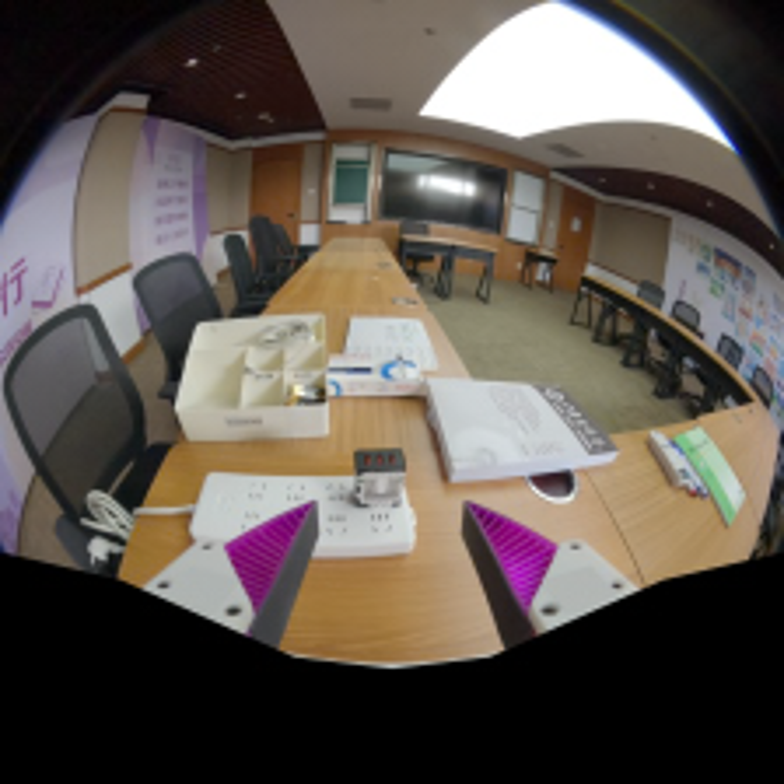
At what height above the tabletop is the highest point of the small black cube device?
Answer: Its top is 0.084 meters up.
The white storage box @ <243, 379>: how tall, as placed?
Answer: It stands 0.105 meters high.
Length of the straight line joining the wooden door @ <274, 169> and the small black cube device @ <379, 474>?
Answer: I get 5.758 meters.
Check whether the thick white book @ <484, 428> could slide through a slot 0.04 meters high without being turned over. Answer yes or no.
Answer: Yes
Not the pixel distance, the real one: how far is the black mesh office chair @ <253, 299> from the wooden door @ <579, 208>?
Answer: approx 6.869 meters
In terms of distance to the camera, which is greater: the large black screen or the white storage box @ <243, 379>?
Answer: The large black screen, it's more distant.
